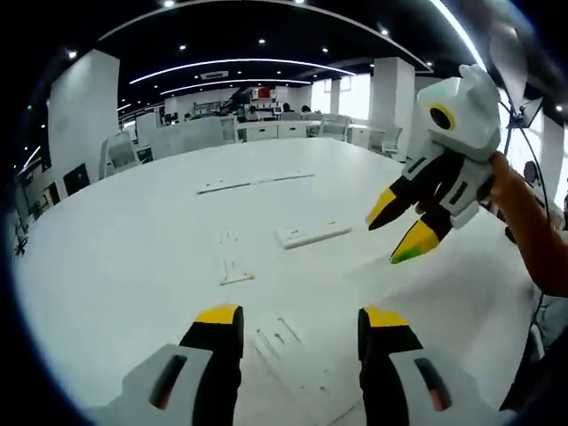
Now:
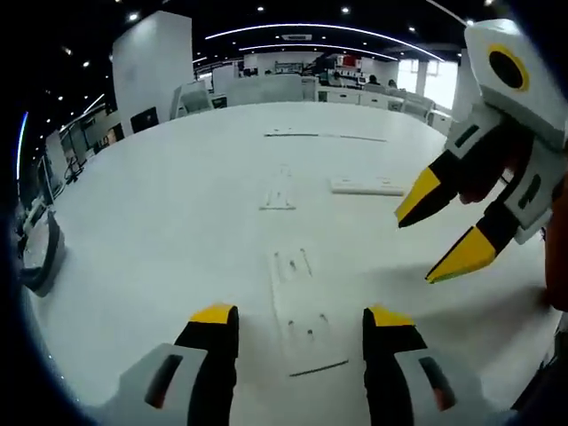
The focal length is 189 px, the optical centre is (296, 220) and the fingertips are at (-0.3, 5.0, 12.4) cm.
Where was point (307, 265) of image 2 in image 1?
[291, 332]
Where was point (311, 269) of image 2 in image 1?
[296, 333]
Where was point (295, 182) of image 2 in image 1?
[244, 246]
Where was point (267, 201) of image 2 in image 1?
[225, 275]
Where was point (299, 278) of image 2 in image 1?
[289, 345]
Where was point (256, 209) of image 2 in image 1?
[215, 285]
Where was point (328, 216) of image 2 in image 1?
[290, 276]
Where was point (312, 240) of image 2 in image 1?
[285, 306]
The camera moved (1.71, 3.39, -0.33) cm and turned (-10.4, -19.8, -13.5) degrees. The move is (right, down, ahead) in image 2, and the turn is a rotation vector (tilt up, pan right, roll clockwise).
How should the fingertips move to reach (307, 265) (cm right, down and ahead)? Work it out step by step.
Match in image 1: (291, 332)
Lens distortion: too large to triangulate
Depth ≈ 15.9 cm
Right of the camera = (x − centre x) × depth / focal length = (307 − 296) × 15.9 / 189 = 0.9 cm
Down from the camera = (y − centre y) × depth / focal length = (265 − 220) × 15.9 / 189 = 3.8 cm
Offset = (right, down, depth) − fingertips = (0.9, 3.8, 15.9) − (-0.3, 5.0, 12.4) = (1.2, -1.2, 3.5) cm
Is that point where the fingertips would close? no
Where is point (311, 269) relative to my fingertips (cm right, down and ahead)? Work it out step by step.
Match in image 1: (296, 333)
Lens distortion: too large to triangulate
Depth ≈ 15.6 cm
Right of the camera ≈ 1.3 cm
Down from the camera ≈ 4.2 cm
Offset = (right, down, depth) − fingertips = (1.3, 4.2, 15.6) − (-0.3, 5.0, 12.4) = (1.6, -0.8, 3.2) cm
Is that point where the fingertips would close? no
